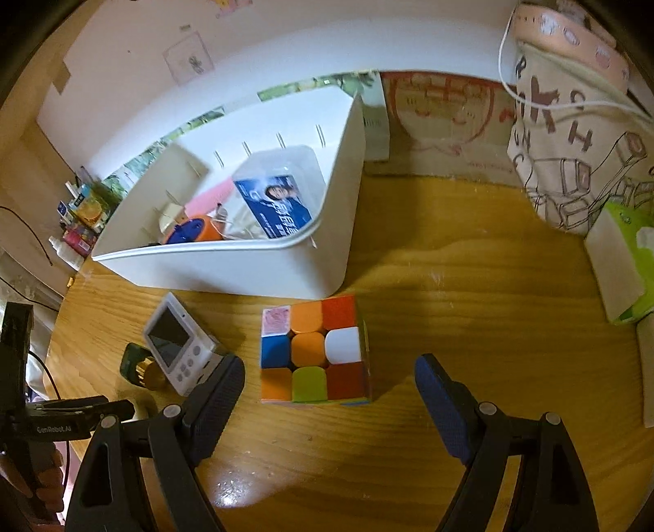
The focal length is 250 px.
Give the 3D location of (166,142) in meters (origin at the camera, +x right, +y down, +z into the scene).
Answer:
(-0.286, -0.255, 0.312)

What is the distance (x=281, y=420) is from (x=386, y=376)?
0.080 meters

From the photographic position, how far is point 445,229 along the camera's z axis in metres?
0.202

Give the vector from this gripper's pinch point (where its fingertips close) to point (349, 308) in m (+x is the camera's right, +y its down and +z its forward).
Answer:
(0.008, -0.027, 0.001)

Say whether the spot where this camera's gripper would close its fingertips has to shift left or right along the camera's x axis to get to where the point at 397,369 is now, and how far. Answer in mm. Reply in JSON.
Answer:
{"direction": "right", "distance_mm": 44}

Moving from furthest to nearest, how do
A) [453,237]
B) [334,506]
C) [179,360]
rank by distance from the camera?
[453,237]
[179,360]
[334,506]

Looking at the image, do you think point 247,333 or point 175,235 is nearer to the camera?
point 247,333

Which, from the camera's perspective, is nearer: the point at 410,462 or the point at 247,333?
the point at 410,462

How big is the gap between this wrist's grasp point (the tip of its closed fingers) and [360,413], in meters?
0.053

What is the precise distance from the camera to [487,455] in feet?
0.160

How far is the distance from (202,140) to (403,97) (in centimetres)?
29.9

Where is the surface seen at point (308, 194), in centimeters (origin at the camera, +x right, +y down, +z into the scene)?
(-1.5, -6.3, 16.0)

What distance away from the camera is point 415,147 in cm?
26.2

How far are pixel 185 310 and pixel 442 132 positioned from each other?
348mm

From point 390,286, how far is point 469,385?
0.094 meters

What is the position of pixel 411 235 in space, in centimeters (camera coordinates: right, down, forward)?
(7.0, -4.7, 20.7)

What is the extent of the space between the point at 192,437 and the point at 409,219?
0.728 ft

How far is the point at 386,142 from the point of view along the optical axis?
0.273 meters

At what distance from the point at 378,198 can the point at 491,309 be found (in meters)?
0.148

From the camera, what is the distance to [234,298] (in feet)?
0.719

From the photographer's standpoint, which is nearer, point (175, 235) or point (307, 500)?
point (307, 500)

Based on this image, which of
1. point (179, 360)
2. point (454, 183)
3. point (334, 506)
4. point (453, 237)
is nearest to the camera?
point (334, 506)

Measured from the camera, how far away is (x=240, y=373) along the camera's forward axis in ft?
0.335

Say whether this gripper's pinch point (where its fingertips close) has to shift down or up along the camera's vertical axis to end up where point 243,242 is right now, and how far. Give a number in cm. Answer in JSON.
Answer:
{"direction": "up", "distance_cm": 6.1}

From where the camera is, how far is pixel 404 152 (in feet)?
0.856

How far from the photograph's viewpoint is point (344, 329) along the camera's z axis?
0.125 metres

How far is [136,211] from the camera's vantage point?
10.45 inches
